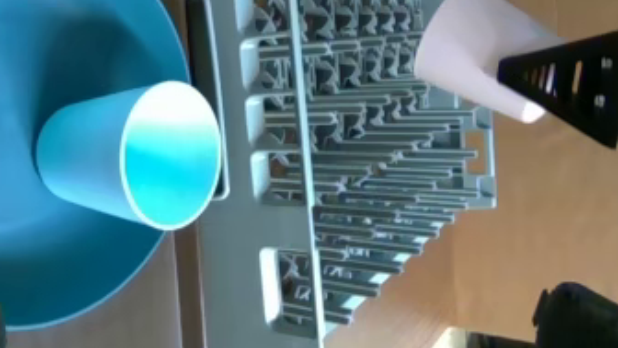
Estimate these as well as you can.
<question>How far from the camera would you say the blue plate at 11,26 is, in millimetres? Answer in JSON.</question>
<answer>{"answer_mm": 330}</answer>
<question>What lateral correction lines the TCP up with the blue plate at 11,26, in millimetres? Answer in JSON. Use signs: + is right.</question>
<answer>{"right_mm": -141}</answer>
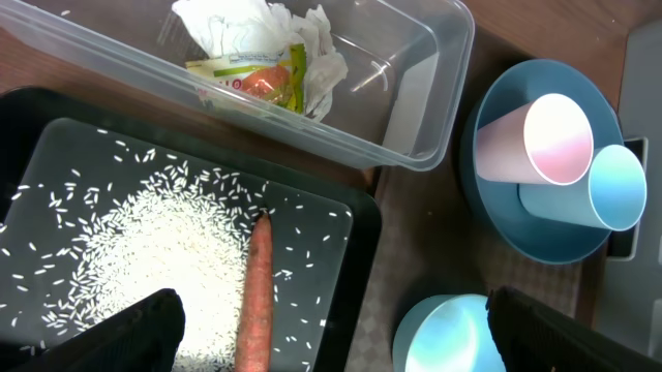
<question>How far from the camera would you say the light-blue cup at 601,203 is, in millimetres? Answer in JSON.</question>
<answer>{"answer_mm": 315}</answer>
<question>What lateral correction lines the TCP up with the light-blue cup at 601,203, in millimetres? Answer in JSON. Count right as positive.</question>
<answer>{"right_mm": 254}</answer>
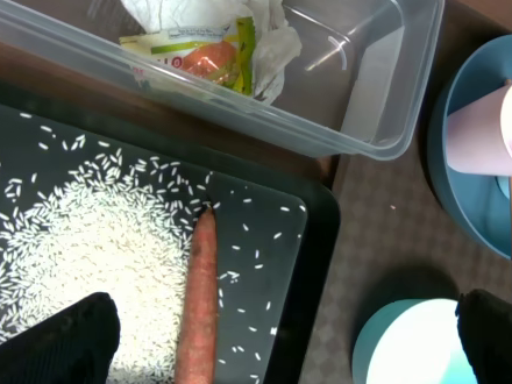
<question>How far from the camera would you say the carrot at 196,350 is, in millimetres? Answer in JSON.</question>
<answer>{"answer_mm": 250}</answer>
<question>What lateral correction lines the TCP up with the carrot at 196,350, in millimetres? Answer in JSON. Positive means right.</question>
<answer>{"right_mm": -59}</answer>
